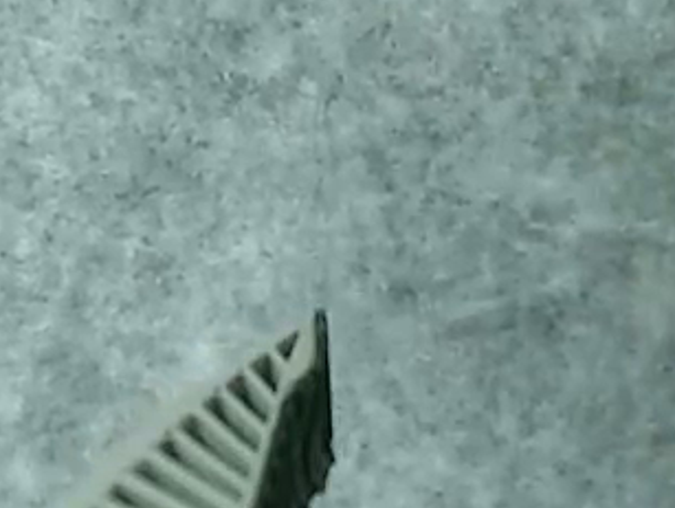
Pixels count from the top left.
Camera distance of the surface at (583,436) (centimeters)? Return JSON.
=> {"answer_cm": 15.2}
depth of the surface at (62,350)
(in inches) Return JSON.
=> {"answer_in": 6.1}
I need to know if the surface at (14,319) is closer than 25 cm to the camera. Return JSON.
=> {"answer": true}
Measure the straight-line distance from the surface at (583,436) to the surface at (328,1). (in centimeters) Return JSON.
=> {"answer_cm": 7.8}
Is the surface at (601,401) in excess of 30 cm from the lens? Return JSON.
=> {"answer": false}
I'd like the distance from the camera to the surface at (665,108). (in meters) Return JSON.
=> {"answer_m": 0.149}
